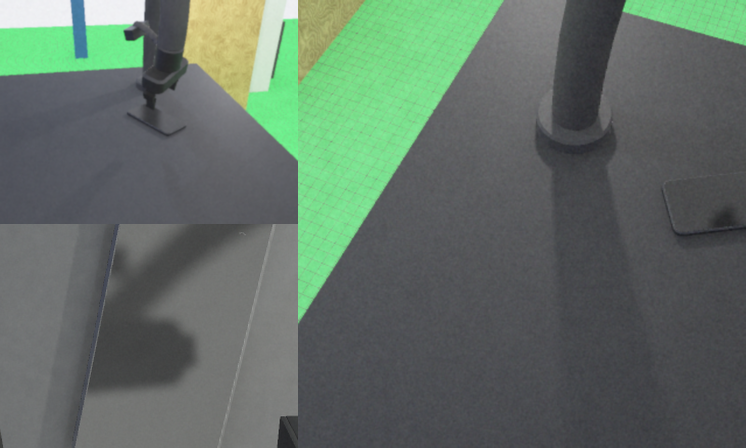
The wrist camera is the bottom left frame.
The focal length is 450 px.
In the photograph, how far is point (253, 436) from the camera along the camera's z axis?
0.219 m

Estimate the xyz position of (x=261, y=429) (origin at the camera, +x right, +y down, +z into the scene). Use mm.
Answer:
(56, 46, 219)

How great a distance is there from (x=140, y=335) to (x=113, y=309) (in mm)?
16

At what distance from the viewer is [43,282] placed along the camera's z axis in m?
0.196

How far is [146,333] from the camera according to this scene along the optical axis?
19.6cm

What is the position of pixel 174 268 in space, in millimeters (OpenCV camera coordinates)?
(11, -29, 193)

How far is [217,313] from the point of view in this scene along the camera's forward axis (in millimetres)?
199

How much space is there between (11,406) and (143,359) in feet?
0.207

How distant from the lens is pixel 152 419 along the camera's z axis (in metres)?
0.203

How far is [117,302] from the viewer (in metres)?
0.193

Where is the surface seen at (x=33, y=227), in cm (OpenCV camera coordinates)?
(-4.9, -4.6, 19.2)

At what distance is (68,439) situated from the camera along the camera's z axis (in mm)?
208

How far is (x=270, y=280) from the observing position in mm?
208

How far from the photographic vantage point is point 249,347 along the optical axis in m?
0.211
